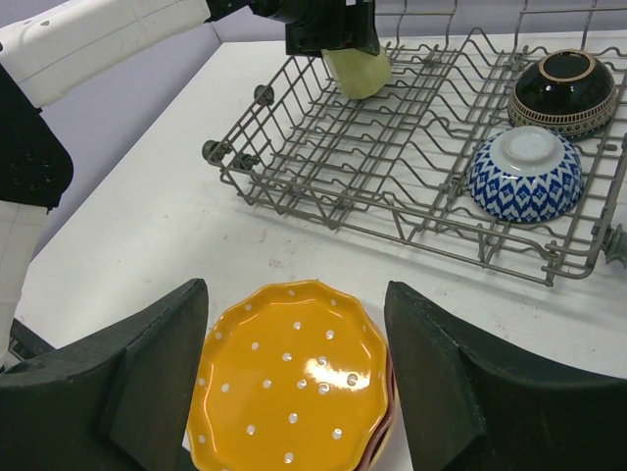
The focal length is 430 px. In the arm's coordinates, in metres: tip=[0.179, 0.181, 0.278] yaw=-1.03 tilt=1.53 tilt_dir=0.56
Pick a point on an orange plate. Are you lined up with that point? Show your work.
Orange plate: pixel (290, 392)
Going straight down, the gripper lands at: (418, 445)
Offset right in the image ≈ -0.099 m
Offset up in the image ≈ 0.042 m
Image right, in the arm's axes = (cos(yaw), sin(yaw)) = (cos(-1.03), sin(-1.03)) = (0.515, -0.857)
Image up, in the arm's axes = (-sin(yaw), cos(yaw)) = (0.857, 0.515)
Move = offset right * image right + offset up * image up = -0.099 * (0.515, -0.857) + 0.042 * (0.857, 0.515) = (-0.015, 0.106) m
New position = tip + move = (0.179, 0.181) + (-0.015, 0.106) = (0.164, 0.287) m
Distance to move = sqrt((-0.015)^2 + 0.106^2) = 0.107 m
Lined up (within 0.02 m)? 0.107 >= 0.02, so no
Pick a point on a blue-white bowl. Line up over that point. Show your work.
Blue-white bowl: pixel (524, 174)
Going straight down, the gripper lands at: (418, 445)
Offset right in the image ≈ 0.147 m
Offset up in the image ≈ 0.224 m
Image right, in the arm's axes = (cos(yaw), sin(yaw)) = (cos(-1.03), sin(-1.03)) = (0.515, -0.857)
Image up, in the arm's axes = (-sin(yaw), cos(yaw)) = (0.857, 0.515)
Move = offset right * image right + offset up * image up = 0.147 * (0.515, -0.857) + 0.224 * (0.857, 0.515) = (0.268, -0.011) m
New position = tip + move = (0.179, 0.181) + (0.268, -0.011) = (0.447, 0.170) m
Distance to move = sqrt(0.268^2 + (-0.011)^2) = 0.268 m
Lined up before the move (within 0.02 m)? 0.268 >= 0.02, so no
